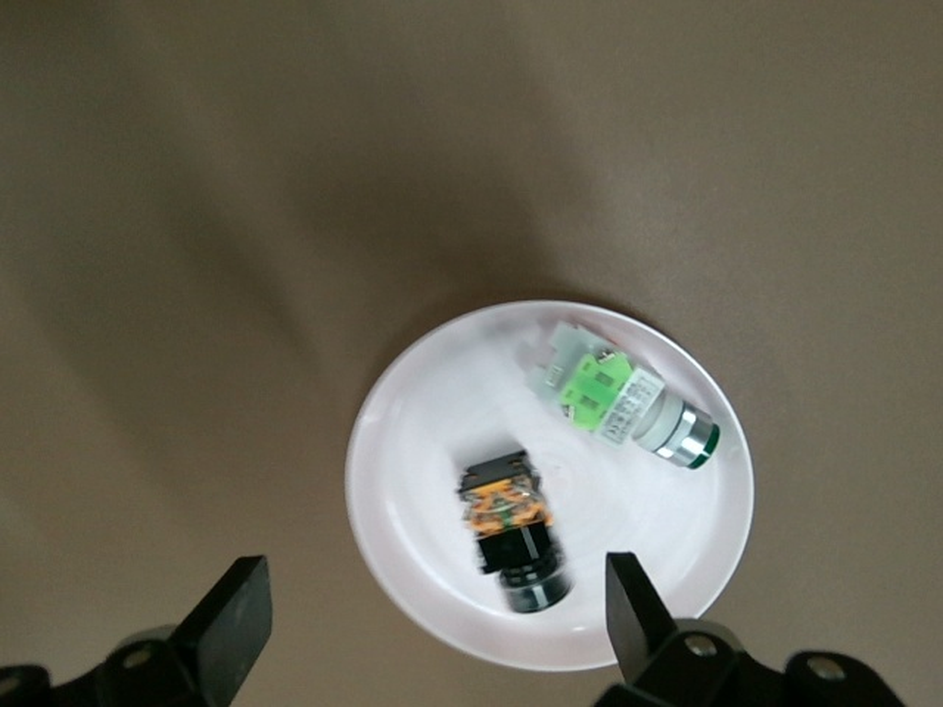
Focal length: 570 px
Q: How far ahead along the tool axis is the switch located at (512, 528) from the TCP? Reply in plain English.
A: The along-axis distance from the fingertips to the switch located at (512, 528) works out to 0.088 meters.
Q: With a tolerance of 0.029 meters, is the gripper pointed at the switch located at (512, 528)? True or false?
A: false
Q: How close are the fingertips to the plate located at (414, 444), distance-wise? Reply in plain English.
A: Right now, the plate located at (414, 444) is 0.116 meters from the gripper tips.
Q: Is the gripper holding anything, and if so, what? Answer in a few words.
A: Nothing, its jaws are open
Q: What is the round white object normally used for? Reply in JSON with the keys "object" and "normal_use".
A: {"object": "plate", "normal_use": "serving or holding food"}
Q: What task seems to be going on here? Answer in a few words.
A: Picking or placing electrical parts
